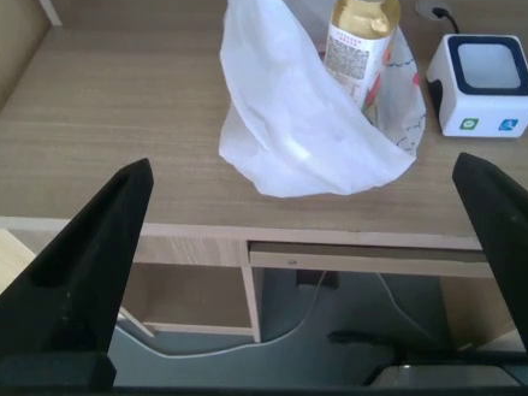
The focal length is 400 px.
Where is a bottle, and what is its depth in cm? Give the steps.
Pixel: (367, 9)
Edges: (329, 29), (391, 44)
Size in pixels = √((391 - 329)² + (44 - 29)²) = 64 px
Real size ≈ 6.3 cm
Distance = focal length × real size / size in pixels = 400 × 6.3 / 64 = 39.4 cm
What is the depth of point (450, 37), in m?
0.472
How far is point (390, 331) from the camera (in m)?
1.040
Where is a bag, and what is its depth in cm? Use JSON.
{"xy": [303, 145], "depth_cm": 38.6}
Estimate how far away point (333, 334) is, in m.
1.036
